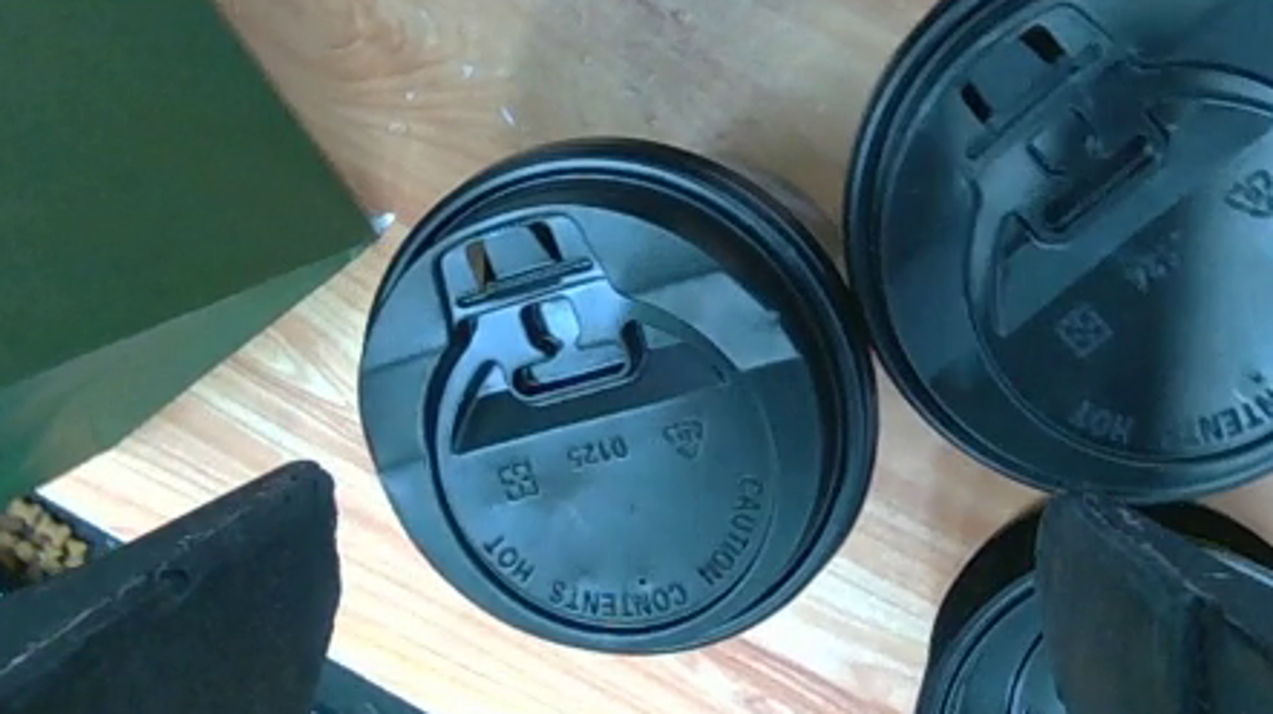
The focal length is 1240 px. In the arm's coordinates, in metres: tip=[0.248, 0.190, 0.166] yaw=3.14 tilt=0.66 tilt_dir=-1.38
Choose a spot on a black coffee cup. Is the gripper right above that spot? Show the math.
Black coffee cup: at (614, 384)
Going straight down, the gripper lands at: (742, 397)
Error right in the picture ≈ -0.022 m
Error up in the picture ≈ 0.001 m
Picture right, in the arm's axes = (cos(yaw), sin(yaw)) = (cos(3.14), sin(3.14)) = (-1.000, 0.002)
Picture up, in the arm's axes = (-sin(yaw), cos(yaw)) = (-0.002, -1.000)
Move = error right * picture right + error up * picture up = -0.022 * (-1.000, 0.002) + 0.001 * (-0.002, -1.000) = (0.022, -0.001) m
New position = tip + move = (0.248, 0.190) + (0.022, -0.001) = (0.270, 0.189) m
Distance to move = sqrt(0.022^2 + (-0.001)^2) = 0.022 m
Lined up (within 0.02 m)? 0.022 >= 0.02, so no
